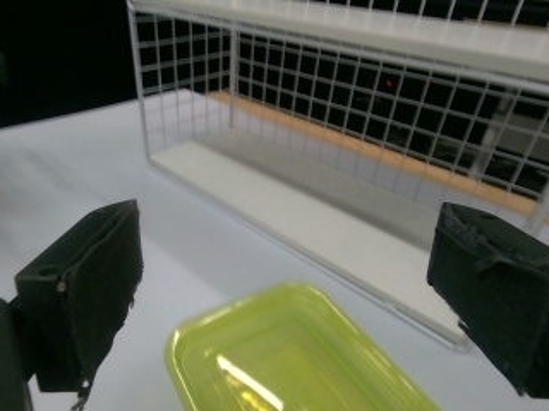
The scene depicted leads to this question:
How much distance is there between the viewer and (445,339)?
0.285 meters

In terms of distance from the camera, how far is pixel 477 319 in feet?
0.253

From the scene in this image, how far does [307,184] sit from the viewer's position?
1.460 ft

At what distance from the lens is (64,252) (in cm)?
6.8

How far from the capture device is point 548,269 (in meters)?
0.062

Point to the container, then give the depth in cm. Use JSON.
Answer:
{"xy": [289, 360], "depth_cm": 25.9}

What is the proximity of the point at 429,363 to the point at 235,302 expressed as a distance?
0.145 metres

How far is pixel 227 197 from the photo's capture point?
1.329 ft

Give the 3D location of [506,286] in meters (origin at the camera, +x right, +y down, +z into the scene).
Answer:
(0.041, 0.014, 0.069)

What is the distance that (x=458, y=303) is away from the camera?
8.3cm

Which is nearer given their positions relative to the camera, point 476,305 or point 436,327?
point 476,305

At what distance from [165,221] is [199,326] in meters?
0.148

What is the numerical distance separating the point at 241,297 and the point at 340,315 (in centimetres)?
8.0

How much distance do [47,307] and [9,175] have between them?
1.521ft

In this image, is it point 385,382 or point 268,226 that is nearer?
point 385,382

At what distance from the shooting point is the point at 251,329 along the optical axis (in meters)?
0.277

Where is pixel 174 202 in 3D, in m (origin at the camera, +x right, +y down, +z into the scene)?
(-0.113, -0.003, 0.411)

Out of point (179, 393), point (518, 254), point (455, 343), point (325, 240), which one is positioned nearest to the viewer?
point (518, 254)
